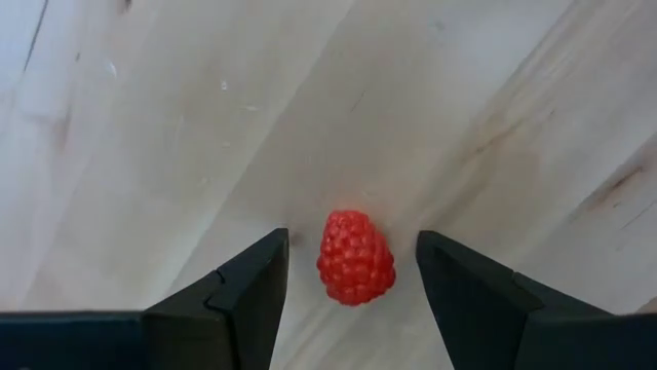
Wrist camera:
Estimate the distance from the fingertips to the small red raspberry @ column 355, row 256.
Distance is 0.5 inches.
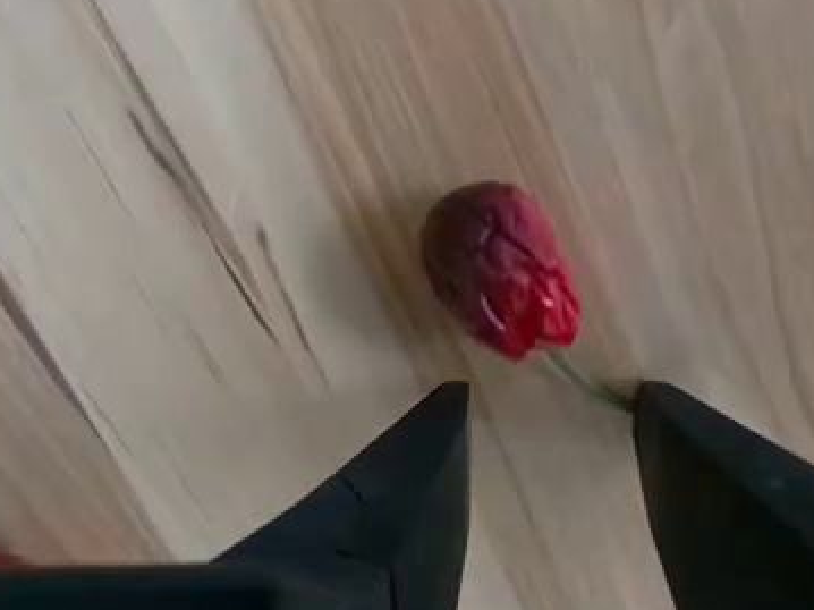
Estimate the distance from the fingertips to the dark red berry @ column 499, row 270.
Distance is 1.1 inches.
